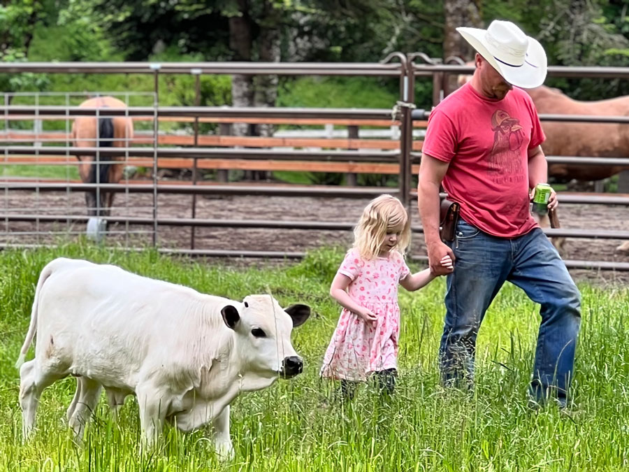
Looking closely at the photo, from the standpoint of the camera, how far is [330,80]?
5340 centimetres

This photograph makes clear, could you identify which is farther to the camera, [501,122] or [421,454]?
[501,122]

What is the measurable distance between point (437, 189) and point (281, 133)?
34.2 metres

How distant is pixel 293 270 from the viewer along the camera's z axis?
1624 centimetres

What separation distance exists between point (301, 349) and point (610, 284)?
203 inches

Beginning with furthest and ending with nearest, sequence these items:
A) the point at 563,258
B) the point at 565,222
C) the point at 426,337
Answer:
the point at 565,222
the point at 563,258
the point at 426,337

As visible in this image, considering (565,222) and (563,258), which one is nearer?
(563,258)

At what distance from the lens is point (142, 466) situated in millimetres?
6886

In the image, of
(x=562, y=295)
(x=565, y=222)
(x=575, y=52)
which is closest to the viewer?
(x=562, y=295)

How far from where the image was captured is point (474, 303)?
9.54m

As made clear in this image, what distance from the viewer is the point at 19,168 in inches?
1336

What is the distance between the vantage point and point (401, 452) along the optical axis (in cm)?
761

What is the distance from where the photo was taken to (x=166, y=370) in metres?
7.97

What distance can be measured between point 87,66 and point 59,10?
117ft

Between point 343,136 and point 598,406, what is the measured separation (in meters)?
34.3

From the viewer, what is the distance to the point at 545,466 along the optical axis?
7323 mm

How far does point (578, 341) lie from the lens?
10.5 metres

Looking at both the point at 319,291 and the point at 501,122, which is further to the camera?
the point at 319,291

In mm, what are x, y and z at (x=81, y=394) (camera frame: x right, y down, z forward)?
(-1093, 741, 9197)

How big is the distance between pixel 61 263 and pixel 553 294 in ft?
7.66

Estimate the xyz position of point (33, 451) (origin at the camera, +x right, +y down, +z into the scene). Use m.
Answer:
(-1.12, 0.86, 7.85)

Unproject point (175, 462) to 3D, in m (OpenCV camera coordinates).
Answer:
(-0.51, 0.84, 7.25)

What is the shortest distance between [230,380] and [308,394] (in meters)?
0.84
